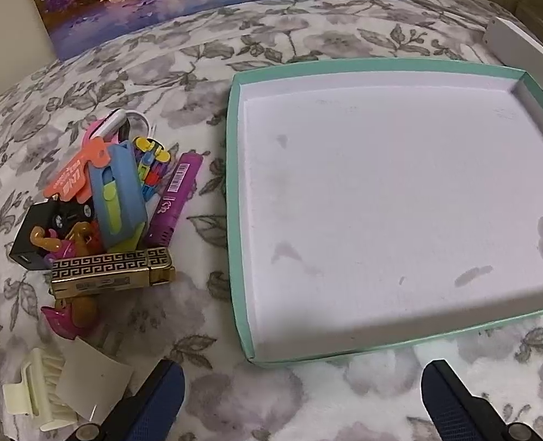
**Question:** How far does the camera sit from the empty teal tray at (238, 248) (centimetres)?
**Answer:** It's about 18.7 centimeters away.

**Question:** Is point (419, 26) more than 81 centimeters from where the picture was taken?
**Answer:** No

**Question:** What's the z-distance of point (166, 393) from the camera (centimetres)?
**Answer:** 9.1 centimeters.

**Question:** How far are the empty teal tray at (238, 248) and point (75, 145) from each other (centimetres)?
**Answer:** approx 25.3 centimeters

